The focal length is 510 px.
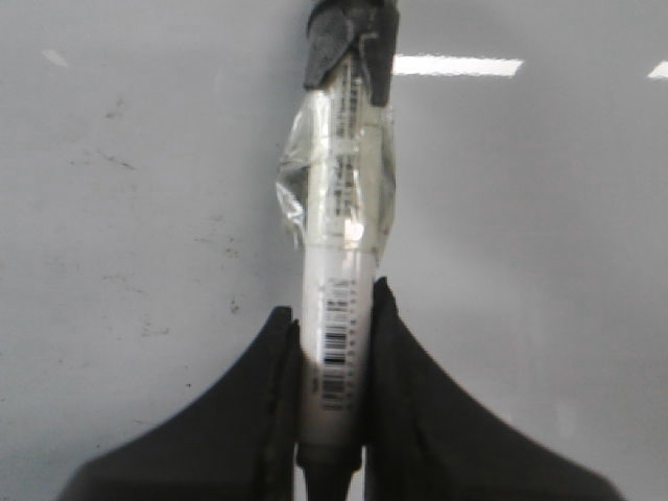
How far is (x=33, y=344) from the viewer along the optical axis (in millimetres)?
160

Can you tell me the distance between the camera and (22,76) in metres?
0.142

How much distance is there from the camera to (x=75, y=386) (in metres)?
0.164

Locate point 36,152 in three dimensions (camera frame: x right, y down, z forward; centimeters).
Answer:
(-8.5, -2.1, 14.7)

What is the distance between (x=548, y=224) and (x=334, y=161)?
0.289ft

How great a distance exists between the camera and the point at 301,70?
0.144 meters

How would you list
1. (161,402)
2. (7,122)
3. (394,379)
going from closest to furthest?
(394,379), (7,122), (161,402)

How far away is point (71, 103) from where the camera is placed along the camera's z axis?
144mm

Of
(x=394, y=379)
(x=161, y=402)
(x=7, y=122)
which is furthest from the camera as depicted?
(x=161, y=402)

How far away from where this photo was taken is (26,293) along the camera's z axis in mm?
156

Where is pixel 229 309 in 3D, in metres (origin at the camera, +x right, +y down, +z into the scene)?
(-0.033, 0.026, 0.161)

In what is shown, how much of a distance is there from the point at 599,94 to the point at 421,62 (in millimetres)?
54

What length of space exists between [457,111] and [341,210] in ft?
0.219

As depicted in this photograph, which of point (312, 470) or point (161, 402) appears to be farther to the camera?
point (161, 402)

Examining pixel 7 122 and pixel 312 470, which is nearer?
pixel 312 470

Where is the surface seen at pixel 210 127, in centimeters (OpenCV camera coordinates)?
(-3.6, -2.9, 14.7)

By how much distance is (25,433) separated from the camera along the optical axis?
0.549 ft

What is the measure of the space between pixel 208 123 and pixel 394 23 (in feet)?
0.206

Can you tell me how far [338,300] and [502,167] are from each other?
0.081 m

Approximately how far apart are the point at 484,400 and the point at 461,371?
0.045 ft

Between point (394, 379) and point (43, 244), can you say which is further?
point (43, 244)

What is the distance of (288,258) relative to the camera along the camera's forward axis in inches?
6.22

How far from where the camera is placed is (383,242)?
0.110 metres
